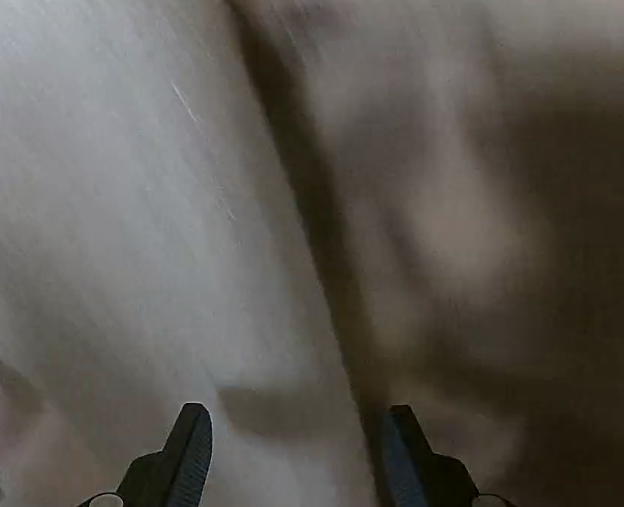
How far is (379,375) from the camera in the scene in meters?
0.130

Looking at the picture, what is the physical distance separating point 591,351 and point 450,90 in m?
0.073

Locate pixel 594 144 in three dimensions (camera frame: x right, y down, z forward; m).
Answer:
(0.063, -0.026, 0.087)

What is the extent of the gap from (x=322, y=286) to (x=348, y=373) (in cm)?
2.8

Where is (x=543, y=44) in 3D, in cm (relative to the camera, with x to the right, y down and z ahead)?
(5.1, -4.7, 8.6)

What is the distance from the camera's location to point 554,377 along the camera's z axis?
0.348ft

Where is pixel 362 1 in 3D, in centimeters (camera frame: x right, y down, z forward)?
(1.3, -6.2, 10.1)

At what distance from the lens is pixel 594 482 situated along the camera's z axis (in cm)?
10.7

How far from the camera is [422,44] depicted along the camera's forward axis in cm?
9.8

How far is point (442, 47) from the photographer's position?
0.096 metres

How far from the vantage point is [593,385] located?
0.333ft

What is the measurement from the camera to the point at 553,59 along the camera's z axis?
8.6 cm

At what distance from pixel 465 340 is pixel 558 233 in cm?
3.8

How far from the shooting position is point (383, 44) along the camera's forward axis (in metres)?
0.102

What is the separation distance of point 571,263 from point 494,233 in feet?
0.068

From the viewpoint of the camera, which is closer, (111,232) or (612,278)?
(612,278)

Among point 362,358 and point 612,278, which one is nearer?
point 612,278

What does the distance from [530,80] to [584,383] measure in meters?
0.077

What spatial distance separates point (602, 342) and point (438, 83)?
7.5 centimetres

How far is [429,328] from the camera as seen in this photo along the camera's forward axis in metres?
0.119

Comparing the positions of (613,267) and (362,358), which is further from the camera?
(362,358)
